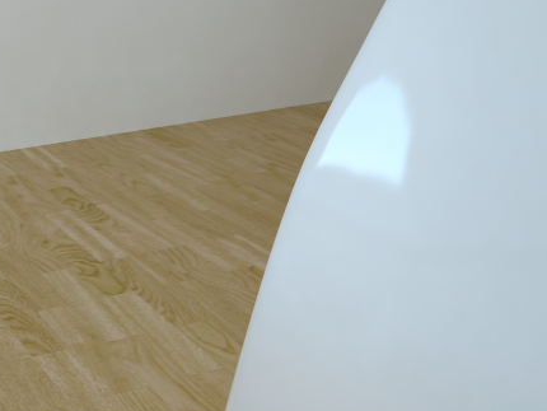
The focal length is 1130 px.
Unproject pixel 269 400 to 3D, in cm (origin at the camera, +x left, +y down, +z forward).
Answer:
(0, 13, 76)

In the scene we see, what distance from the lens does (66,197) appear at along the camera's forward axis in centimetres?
326

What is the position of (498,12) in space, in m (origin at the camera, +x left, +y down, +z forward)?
(-0.12, -0.10, 0.62)

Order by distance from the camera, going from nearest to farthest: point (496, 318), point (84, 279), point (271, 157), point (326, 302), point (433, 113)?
point (496, 318) < point (433, 113) < point (326, 302) < point (84, 279) < point (271, 157)

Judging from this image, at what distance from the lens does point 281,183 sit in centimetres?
334

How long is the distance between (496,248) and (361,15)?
3.86 metres

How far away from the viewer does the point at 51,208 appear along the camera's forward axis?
10.4ft

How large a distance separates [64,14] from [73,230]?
1126 millimetres

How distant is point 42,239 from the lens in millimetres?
2908

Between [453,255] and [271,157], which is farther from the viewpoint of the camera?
[271,157]

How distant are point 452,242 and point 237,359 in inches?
62.5

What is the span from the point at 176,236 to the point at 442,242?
228 cm

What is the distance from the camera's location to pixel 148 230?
295 cm

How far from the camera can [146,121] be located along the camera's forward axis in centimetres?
406

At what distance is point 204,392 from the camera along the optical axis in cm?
207

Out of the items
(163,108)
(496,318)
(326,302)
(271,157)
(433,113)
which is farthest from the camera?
(163,108)

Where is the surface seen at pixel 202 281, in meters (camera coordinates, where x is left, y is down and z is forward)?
(0.16, 0.17, 2.59)

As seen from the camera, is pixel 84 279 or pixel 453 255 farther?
pixel 84 279

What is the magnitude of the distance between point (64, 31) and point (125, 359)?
1.90 m

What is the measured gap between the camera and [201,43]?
13.4 feet

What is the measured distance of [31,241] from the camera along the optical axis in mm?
2900

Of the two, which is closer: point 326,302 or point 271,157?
point 326,302

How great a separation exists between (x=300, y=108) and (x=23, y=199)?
54.1 inches
